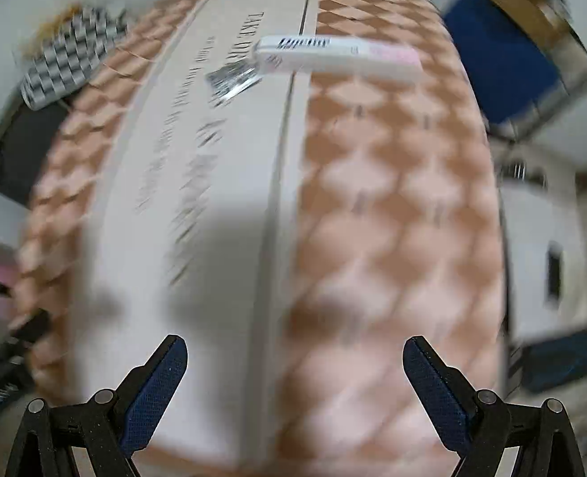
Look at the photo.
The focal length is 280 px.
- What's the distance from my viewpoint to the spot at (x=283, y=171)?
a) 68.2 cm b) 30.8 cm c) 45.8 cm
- b)
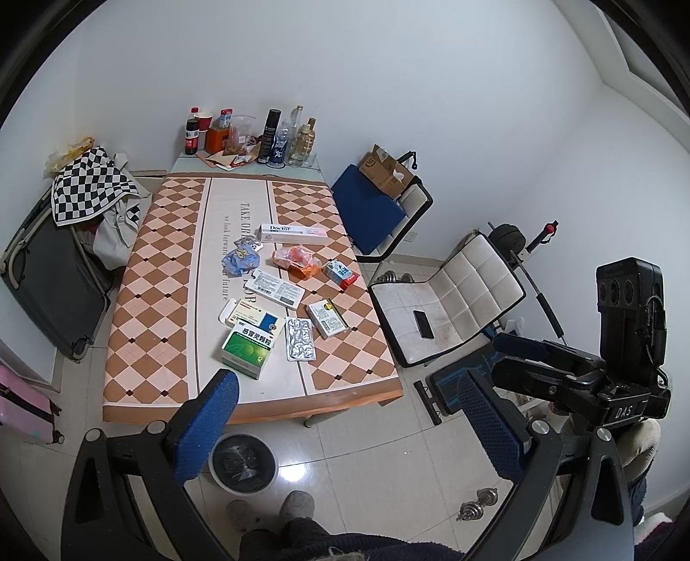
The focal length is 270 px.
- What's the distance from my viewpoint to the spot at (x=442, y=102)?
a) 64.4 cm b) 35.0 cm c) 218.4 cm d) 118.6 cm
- d)
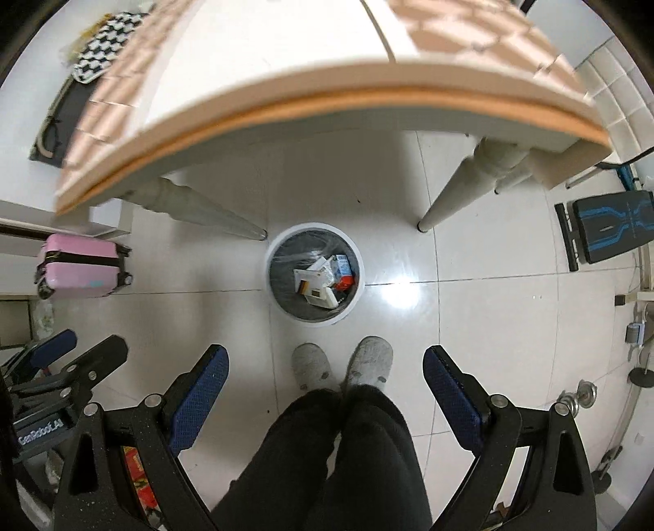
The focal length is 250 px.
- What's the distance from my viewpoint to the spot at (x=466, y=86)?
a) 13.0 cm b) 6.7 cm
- a)
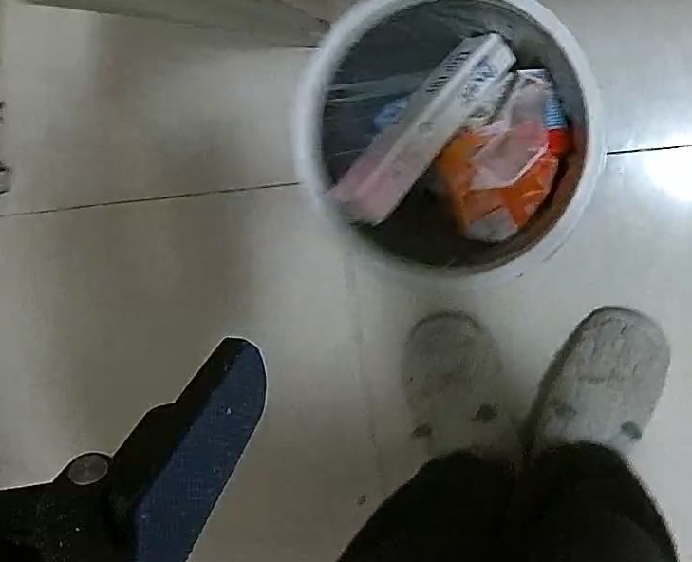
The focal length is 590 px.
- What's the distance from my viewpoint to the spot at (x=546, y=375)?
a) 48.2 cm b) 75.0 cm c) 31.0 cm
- b)
